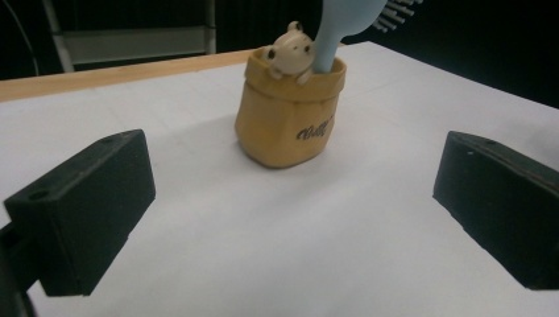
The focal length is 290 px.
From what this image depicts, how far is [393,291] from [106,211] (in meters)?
0.152

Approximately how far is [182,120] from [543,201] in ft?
0.857

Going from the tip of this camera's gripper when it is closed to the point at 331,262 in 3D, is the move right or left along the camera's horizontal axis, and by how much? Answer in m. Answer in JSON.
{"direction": "right", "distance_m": 0.026}

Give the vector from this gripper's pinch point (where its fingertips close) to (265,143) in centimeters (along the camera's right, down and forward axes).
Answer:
(-1.6, -0.7, 10.9)

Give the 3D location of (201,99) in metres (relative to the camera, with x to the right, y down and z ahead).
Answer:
(-0.086, -0.064, 0.310)

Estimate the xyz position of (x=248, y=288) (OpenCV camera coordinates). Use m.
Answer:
(-0.017, 0.067, 0.149)

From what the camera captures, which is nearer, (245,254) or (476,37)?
(245,254)

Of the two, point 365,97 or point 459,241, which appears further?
point 365,97

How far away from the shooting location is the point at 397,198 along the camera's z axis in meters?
0.223

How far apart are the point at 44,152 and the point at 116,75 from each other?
0.575ft

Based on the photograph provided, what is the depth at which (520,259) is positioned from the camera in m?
0.066

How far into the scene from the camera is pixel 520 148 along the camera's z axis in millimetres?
319

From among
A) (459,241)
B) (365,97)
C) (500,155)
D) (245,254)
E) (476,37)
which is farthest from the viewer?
(476,37)

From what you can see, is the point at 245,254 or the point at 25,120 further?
the point at 25,120

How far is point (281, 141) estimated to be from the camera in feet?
0.698

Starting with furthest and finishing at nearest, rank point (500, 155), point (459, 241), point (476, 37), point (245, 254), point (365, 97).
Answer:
1. point (476, 37)
2. point (365, 97)
3. point (459, 241)
4. point (245, 254)
5. point (500, 155)

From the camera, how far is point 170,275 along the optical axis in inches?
5.86

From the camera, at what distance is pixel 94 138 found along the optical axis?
23.2cm

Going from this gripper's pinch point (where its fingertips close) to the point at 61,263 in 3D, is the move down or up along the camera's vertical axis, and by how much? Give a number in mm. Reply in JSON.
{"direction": "down", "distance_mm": 25}

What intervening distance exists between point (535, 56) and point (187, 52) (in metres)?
1.585

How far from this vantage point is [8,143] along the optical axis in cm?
21.2

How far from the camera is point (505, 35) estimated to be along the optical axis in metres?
0.889

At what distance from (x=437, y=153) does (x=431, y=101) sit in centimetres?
14.3

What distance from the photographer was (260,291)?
5.86 inches

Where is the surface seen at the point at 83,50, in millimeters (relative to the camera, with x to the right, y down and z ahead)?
(-949, -523, 1371)

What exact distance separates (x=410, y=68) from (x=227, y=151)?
0.408 metres

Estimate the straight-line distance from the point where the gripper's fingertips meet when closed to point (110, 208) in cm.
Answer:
6.2
